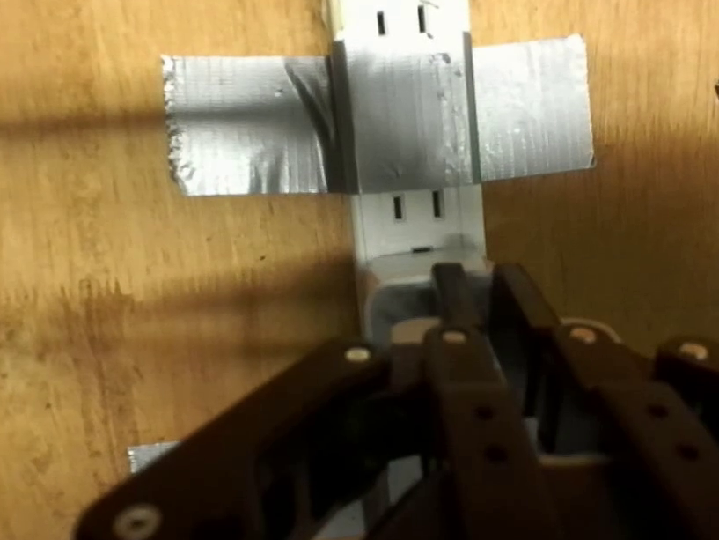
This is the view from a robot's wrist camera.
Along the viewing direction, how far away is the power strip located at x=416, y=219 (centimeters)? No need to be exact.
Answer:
22 cm.
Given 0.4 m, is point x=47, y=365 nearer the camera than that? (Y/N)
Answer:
Y.
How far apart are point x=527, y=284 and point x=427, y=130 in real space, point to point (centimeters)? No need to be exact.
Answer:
8 cm.
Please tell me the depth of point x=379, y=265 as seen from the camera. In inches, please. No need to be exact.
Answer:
8 in.
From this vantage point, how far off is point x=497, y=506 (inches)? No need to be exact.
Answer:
3 in.
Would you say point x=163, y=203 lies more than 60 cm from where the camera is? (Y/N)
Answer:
N.
